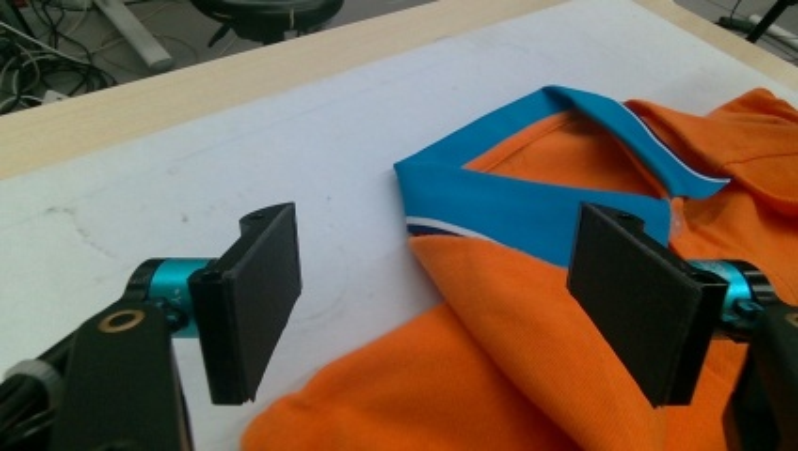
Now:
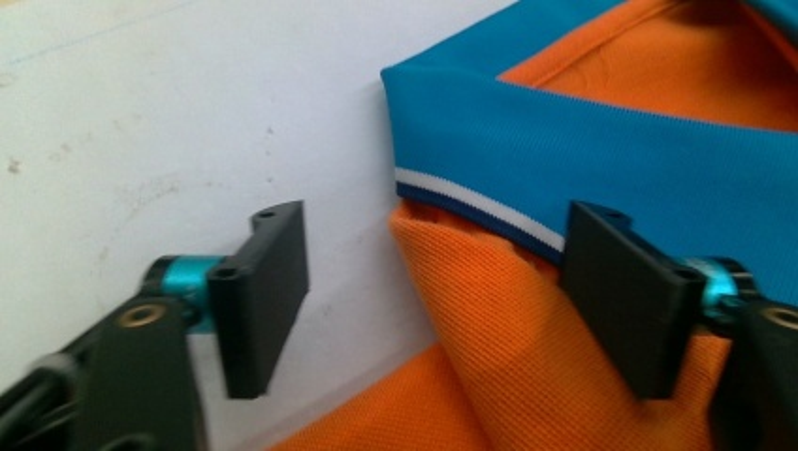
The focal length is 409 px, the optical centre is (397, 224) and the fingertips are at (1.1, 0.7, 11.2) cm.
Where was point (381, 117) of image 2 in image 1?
[395, 189]
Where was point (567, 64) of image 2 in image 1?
[502, 159]
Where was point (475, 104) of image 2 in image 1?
[450, 182]
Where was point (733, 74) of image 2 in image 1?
[602, 163]
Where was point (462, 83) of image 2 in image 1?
[442, 171]
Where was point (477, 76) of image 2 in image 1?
[450, 166]
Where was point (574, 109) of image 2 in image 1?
[507, 185]
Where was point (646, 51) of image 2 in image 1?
[550, 151]
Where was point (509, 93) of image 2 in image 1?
[470, 174]
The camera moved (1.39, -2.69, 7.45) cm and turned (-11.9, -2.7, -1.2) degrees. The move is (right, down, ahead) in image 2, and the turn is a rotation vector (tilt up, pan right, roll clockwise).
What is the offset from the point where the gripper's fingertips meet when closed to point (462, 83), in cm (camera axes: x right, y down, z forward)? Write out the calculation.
In image 1: (442, 171)
Lens distortion: small
With the camera's turn undone = (442, 171) rotated by (11.9, 2.7, 1.2) degrees = (467, 81)
Parallax in x = 467 - 462 = 5 px, too small to triangulate
Depth by eye ~ 11.8 cm
Right of the camera = (x - centre x) * depth / focal length = (462 - 397) * 11.8 / 409 = 1.9 cm
Down from the camera = (y - centre y) * depth / focal length = (83 - 224) * 11.8 / 409 = -4.1 cm
From the fingertips = (right, down, depth) - fingertips = (1.9, -4.1, 11.8) - (1.1, 0.7, 11.2) = (0.8, -4.8, 0.6) cm
Is that point where the fingertips would close? no
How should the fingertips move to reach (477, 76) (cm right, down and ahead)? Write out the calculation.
In image 1: (450, 166)
Lens distortion: small
With the camera's turn undone = (450, 166) rotated by (11.9, 2.7, 1.2) degrees = (475, 76)
Parallax in x = 475 - 477 = -2 px, too small to triangulate
Depth by eye ~ 11.9 cm
Right of the camera = (x - centre x) * depth / focal length = (477 - 397) * 11.9 / 409 = 2.3 cm
Down from the camera = (y - centre y) * depth / focal length = (76 - 224) * 11.9 / 409 = -4.3 cm
From the fingertips = (right, down, depth) - fingertips = (2.3, -4.3, 11.9) - (1.1, 0.7, 11.2) = (1.2, -5.0, 0.7) cm
Is that point where the fingertips would close? no
